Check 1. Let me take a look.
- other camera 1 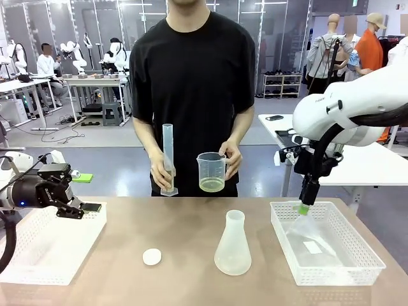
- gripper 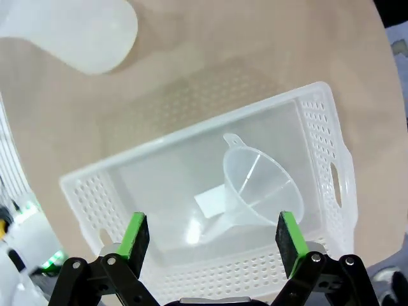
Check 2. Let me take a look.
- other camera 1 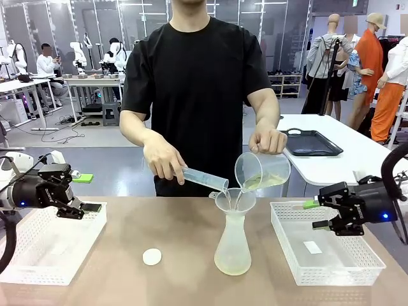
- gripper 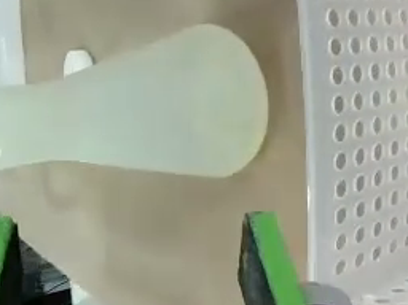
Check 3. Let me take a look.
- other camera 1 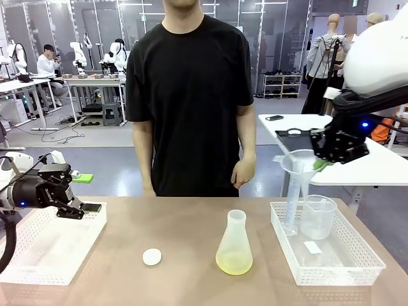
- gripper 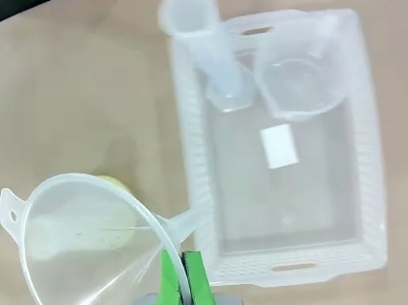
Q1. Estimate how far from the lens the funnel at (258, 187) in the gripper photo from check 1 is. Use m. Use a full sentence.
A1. Seen from the camera, the funnel at (258, 187) in the gripper photo from check 1 lies at a depth of 0.277 m.

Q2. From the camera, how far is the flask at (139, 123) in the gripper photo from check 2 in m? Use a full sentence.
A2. The camera is separated from the flask at (139, 123) in the gripper photo from check 2 by 0.338 m.

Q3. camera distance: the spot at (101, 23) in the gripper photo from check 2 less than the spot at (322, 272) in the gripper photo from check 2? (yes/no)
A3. no

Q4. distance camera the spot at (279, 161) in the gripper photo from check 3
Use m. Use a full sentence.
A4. The distance from the camera to the spot at (279, 161) in the gripper photo from check 3 is 0.434 m.

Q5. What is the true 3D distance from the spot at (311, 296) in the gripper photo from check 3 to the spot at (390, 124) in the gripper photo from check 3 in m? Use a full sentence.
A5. The straight-line distance between the spot at (311, 296) in the gripper photo from check 3 and the spot at (390, 124) in the gripper photo from check 3 is 0.249 m.

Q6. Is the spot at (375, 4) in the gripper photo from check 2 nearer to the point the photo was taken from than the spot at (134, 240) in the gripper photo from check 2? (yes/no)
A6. yes

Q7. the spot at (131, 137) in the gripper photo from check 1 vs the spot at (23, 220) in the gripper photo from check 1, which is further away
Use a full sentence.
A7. Comparing the spot at (131, 137) in the gripper photo from check 1 with the spot at (23, 220) in the gripper photo from check 1, the object at greater depth is the spot at (23, 220) in the gripper photo from check 1.

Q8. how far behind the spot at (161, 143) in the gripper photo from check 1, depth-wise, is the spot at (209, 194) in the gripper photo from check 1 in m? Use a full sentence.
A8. Relative to the spot at (161, 143) in the gripper photo from check 1, the spot at (209, 194) in the gripper photo from check 1 is further back by 0.086 m.

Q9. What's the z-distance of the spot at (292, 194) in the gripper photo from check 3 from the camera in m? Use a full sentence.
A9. From where the picture was taken, the spot at (292, 194) in the gripper photo from check 3 is about 0.431 m away.

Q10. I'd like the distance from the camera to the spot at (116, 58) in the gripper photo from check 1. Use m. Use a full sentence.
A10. Seen from the camera, the spot at (116, 58) in the gripper photo from check 1 lies at a depth of 0.233 m.

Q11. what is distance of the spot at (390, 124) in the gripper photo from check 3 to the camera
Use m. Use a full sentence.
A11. The range from the camera to the spot at (390, 124) in the gripper photo from check 3 is 0.407 m.

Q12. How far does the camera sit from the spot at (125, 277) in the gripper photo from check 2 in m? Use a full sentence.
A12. The spot at (125, 277) in the gripper photo from check 2 sits 0.576 m from the camera.

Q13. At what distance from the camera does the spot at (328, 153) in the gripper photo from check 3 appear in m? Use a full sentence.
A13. From the lens, the spot at (328, 153) in the gripper photo from check 3 is about 0.422 m away.

